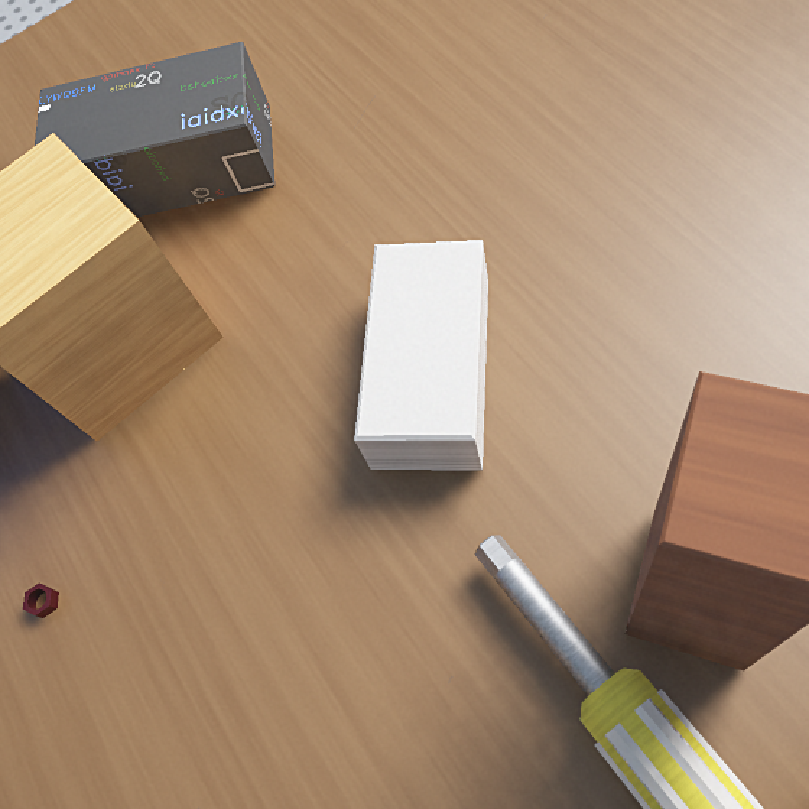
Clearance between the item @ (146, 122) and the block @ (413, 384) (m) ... 0.073
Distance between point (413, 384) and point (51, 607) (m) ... 0.142
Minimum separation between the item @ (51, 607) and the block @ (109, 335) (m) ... 0.054
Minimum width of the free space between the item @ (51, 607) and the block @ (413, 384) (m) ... 0.114
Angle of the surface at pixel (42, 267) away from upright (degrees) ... 90
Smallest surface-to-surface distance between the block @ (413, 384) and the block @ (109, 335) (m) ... 0.063
